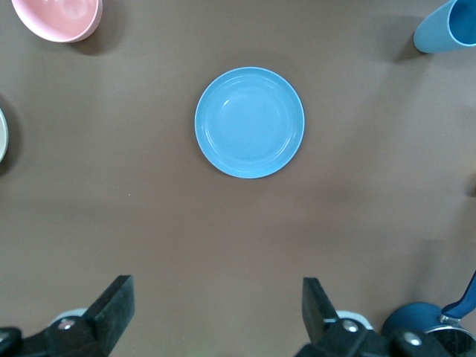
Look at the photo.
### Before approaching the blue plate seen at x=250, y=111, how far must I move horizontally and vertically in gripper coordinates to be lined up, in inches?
Move 1.3 inches right and 5.6 inches up.

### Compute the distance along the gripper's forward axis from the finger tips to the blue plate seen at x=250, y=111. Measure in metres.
That'd be 0.391 metres.

